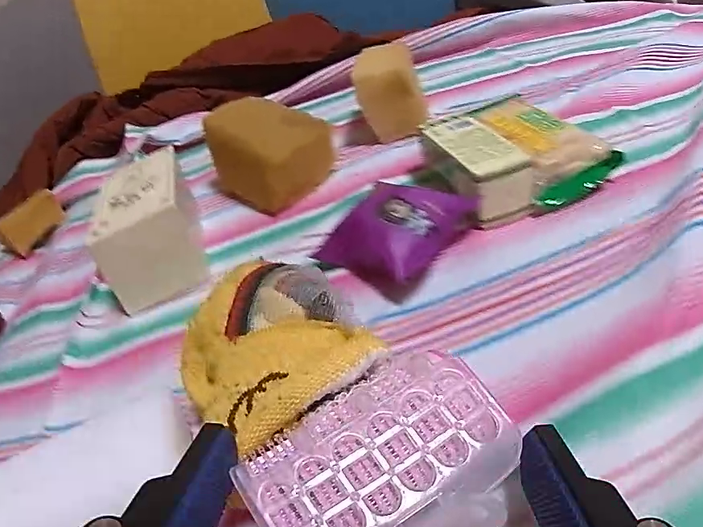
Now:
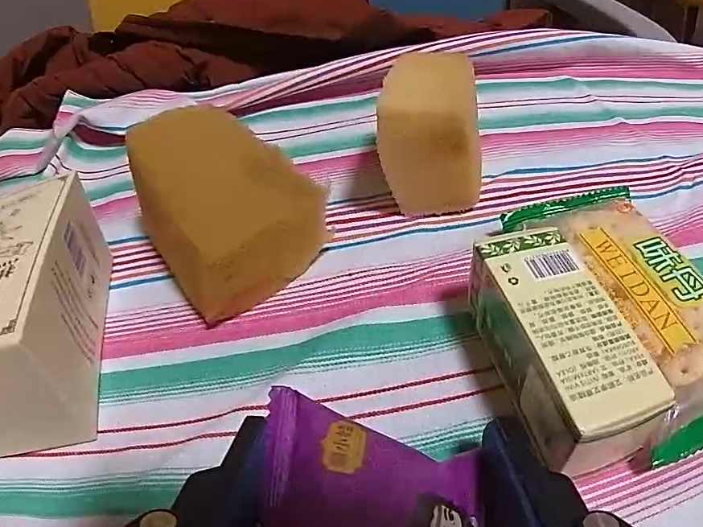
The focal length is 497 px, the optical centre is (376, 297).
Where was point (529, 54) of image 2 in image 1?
[459, 37]
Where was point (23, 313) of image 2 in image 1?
[171, 193]
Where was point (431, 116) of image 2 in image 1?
[386, 73]
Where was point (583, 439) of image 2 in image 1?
[480, 180]
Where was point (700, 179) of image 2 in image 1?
[584, 84]
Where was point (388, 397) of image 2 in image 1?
hidden
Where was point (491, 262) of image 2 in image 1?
[426, 131]
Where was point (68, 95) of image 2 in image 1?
[128, 127]
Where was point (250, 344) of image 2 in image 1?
[301, 216]
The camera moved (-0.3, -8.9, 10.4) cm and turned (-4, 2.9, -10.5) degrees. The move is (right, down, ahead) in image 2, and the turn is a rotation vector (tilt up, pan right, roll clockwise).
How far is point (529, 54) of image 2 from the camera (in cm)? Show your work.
In image 1: (459, 37)
Lens distortion: too large to triangulate
Depth ~ 29.2 cm
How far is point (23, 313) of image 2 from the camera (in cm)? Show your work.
In image 1: (171, 193)
Lens distortion: too large to triangulate
Depth ~ 11.0 cm
